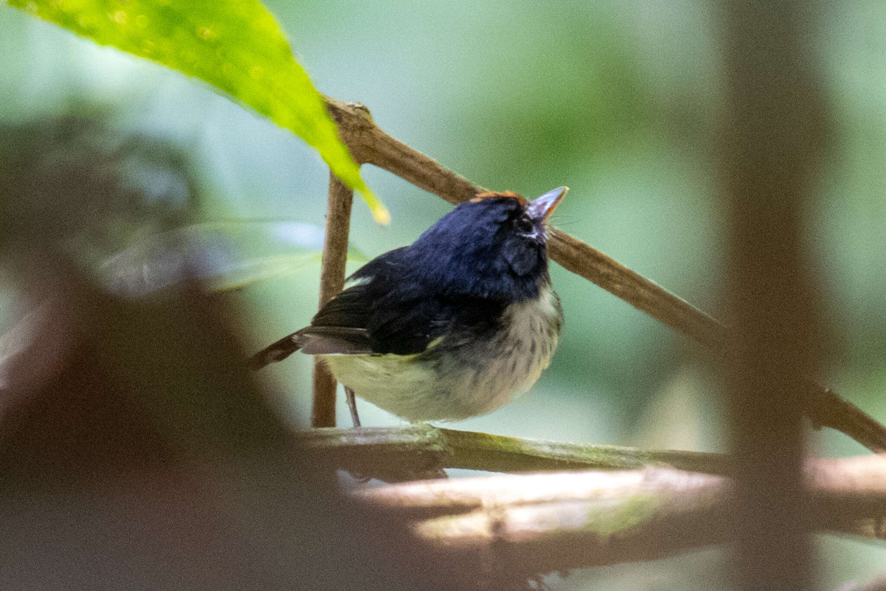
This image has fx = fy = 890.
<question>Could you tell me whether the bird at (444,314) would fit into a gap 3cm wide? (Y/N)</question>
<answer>N.</answer>
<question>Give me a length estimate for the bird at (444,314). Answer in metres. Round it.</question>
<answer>0.09m.</answer>
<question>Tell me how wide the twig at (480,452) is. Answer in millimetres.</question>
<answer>7mm.</answer>
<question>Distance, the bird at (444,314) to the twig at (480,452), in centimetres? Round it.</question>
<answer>5cm.</answer>
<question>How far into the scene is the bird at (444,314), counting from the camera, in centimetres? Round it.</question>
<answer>23cm.</answer>
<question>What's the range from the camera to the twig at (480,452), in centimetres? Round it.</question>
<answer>19cm.</answer>
